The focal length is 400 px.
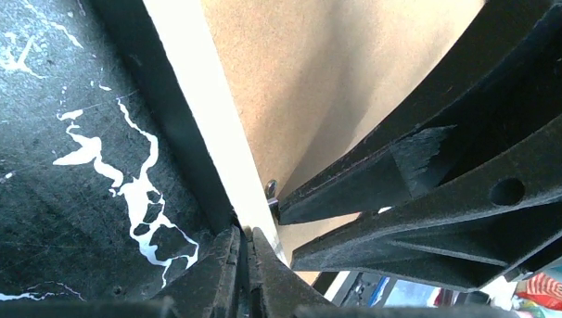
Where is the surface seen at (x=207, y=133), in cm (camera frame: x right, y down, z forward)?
(-2.1, -0.7, 11.2)

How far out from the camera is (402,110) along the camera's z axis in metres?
0.15

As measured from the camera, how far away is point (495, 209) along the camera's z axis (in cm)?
12.2

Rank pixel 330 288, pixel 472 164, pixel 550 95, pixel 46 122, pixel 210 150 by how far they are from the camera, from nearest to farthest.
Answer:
pixel 46 122 < pixel 210 150 < pixel 550 95 < pixel 472 164 < pixel 330 288

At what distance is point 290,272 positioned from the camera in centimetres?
9.7

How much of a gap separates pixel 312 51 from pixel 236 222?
0.07 meters

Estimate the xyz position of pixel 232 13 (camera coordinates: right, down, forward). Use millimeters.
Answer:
(-14, -42, 119)

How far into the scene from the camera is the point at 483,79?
0.14 metres

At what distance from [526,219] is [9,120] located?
156 millimetres

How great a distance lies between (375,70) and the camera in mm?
217

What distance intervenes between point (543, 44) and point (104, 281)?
15.8 cm

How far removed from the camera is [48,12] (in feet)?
0.29

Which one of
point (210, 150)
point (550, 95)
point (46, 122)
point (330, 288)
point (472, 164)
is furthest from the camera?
point (330, 288)

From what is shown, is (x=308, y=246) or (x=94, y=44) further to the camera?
(x=308, y=246)

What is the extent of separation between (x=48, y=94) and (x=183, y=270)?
85 mm

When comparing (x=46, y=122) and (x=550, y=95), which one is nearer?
(x=46, y=122)

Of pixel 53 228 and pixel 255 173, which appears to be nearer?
pixel 53 228

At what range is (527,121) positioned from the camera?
145 mm

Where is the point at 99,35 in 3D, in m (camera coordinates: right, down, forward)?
(-0.045, -0.031, 0.099)

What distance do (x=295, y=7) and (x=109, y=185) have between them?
0.285 feet

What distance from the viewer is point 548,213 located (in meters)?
0.13

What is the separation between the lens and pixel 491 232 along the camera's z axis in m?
0.15

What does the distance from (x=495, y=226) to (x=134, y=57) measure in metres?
0.14
